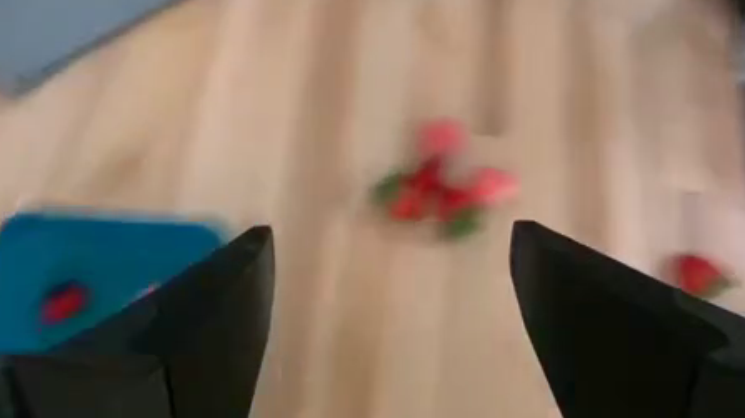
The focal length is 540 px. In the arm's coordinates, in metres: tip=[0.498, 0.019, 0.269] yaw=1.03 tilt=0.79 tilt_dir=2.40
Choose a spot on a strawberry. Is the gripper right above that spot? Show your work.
Strawberry: at (704, 282)
Where the gripper would land: (277, 348)
Error right in the image: about 0.328 m
Error up in the image: about 0.051 m
Image right, in the arm's axes = (cos(yaw), sin(yaw)) = (cos(1.03), sin(1.03)) = (0.515, 0.857)
Image up, in the arm's axes = (-sin(yaw), cos(yaw)) = (-0.857, 0.515)
Move = error right * image right + error up * image up = 0.328 * (0.515, 0.857) + 0.051 * (-0.857, 0.515) = (0.125, 0.307) m
Target = tip + move = (0.498, 0.019) + (0.125, 0.307) = (0.623, 0.326) m
Length of the move = sqrt(0.125^2 + 0.307^2) = 0.331 m
Lined up (within 0.02 m)? 0.331 >= 0.02, so no
